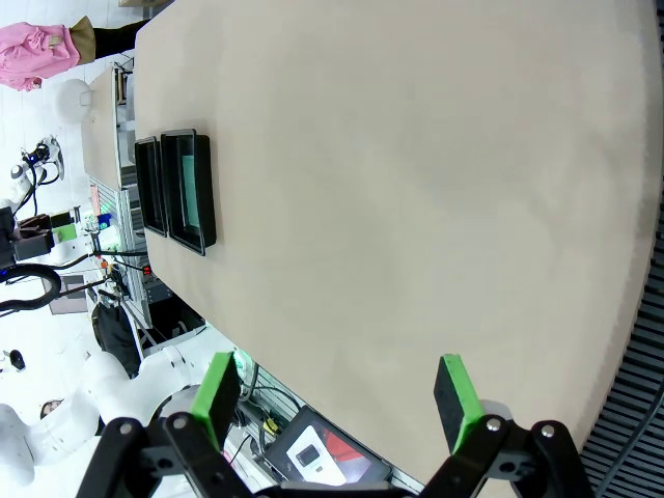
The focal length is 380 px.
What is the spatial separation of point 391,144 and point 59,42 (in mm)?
2551

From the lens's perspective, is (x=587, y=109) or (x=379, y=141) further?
(x=379, y=141)

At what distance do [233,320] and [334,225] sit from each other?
305mm

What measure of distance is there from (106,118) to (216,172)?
144.1 cm

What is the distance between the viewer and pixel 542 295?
0.23 m

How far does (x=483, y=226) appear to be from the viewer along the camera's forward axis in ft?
0.83

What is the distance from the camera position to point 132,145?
1747mm

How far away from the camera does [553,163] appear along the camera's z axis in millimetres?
204

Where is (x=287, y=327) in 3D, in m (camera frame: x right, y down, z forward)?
(-0.057, 0.088, 0.473)

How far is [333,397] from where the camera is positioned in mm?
444

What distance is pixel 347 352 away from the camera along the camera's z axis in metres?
0.40

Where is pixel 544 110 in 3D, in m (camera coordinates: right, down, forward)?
(0.137, -0.096, 0.199)

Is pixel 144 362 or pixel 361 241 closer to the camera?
pixel 361 241

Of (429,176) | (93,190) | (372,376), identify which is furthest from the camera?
(93,190)

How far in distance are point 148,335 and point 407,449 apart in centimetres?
204.8

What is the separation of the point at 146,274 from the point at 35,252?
1541 millimetres

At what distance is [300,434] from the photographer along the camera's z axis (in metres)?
0.71

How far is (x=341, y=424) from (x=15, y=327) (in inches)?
119.51

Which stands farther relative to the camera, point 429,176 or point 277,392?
point 277,392

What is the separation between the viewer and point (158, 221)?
71.8 centimetres

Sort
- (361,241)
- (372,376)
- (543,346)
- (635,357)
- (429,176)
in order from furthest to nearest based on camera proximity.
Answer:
1. (372,376)
2. (361,241)
3. (429,176)
4. (543,346)
5. (635,357)

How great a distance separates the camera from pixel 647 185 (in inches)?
6.36

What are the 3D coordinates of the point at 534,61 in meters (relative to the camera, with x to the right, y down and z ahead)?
(0.132, -0.128, 0.191)
